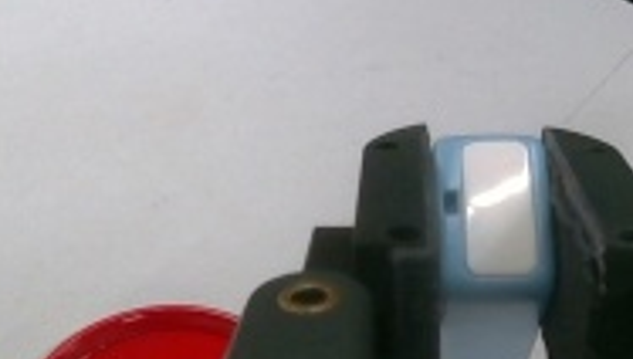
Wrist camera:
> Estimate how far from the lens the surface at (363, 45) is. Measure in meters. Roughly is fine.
0.36 meters
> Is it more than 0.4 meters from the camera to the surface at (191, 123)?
no
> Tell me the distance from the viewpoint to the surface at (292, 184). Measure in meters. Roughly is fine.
0.28 meters
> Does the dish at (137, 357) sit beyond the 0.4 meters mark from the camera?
no
